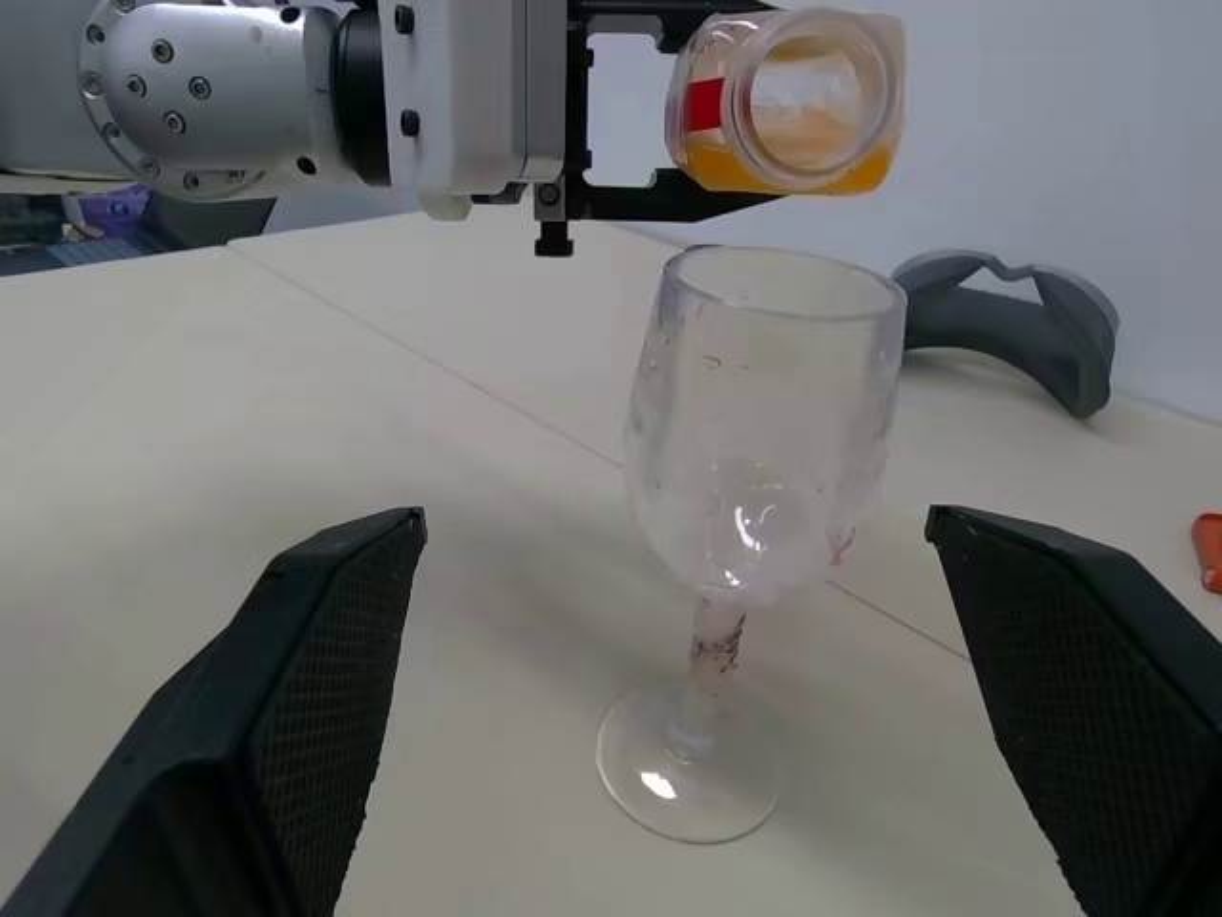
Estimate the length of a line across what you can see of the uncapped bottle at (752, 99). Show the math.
Real size ≈ 5.8 cm
Endpoints: (669, 97), (904, 104)
Apparent size = √((904 - 669)² + (104 - 97)²) = 235 px
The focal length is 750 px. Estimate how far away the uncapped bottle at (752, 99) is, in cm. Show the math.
Depth = focal length × real size / apparent size = 750 × 5.8 / 235 = 18.5 cm
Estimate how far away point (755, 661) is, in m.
0.300
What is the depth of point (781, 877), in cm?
22.5
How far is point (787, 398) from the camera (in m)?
0.171
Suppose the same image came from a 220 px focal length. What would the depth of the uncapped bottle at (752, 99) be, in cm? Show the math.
Depth = focal length × real size / apparent size = 220 × 5.8 / 235 = 5.4 cm
